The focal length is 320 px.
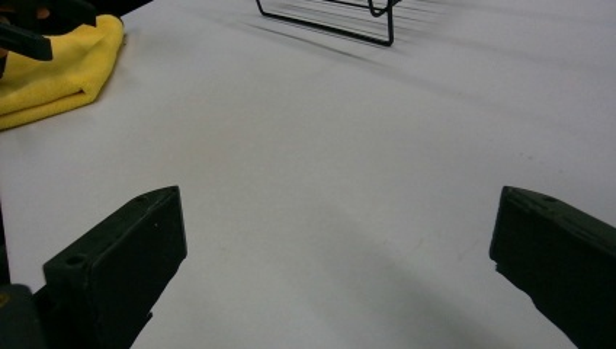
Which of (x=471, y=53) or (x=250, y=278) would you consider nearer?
(x=250, y=278)

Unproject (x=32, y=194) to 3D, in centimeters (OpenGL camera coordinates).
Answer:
(-22.8, -1.7, -26.0)

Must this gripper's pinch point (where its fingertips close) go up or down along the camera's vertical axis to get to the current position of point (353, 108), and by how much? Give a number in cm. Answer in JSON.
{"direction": "up", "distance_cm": 5.6}

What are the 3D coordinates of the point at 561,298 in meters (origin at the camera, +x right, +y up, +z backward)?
(0.056, -0.027, -0.068)

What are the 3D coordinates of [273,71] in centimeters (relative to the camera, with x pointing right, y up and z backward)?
(-3.2, 9.6, -29.8)

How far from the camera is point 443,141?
19.5 centimetres

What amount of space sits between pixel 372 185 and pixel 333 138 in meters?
0.050

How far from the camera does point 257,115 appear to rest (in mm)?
257

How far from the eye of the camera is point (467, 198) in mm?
166

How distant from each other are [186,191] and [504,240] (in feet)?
0.632

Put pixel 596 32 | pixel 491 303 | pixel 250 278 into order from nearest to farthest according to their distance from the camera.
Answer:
pixel 491 303 → pixel 250 278 → pixel 596 32

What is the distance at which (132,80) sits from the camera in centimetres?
35.9

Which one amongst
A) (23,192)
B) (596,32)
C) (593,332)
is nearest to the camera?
(593,332)

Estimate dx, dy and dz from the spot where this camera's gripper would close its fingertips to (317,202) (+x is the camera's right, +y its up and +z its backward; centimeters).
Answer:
(-0.3, -1.0, -7.4)

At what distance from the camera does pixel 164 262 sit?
8.0 centimetres

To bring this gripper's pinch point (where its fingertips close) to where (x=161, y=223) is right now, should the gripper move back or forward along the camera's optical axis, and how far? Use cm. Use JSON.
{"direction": "back", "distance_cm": 3.4}

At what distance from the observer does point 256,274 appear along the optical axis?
0.543 feet

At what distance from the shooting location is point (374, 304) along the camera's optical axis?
0.142 metres

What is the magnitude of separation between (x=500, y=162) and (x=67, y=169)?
331 millimetres

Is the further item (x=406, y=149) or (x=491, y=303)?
(x=406, y=149)

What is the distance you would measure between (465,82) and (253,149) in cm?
16.0

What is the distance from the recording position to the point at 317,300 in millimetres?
149

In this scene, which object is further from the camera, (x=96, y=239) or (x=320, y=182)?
(x=320, y=182)

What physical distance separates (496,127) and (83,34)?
452 millimetres

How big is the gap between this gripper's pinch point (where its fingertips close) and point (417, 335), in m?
0.073

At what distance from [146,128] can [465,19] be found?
0.303 meters

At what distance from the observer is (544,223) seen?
7.0cm
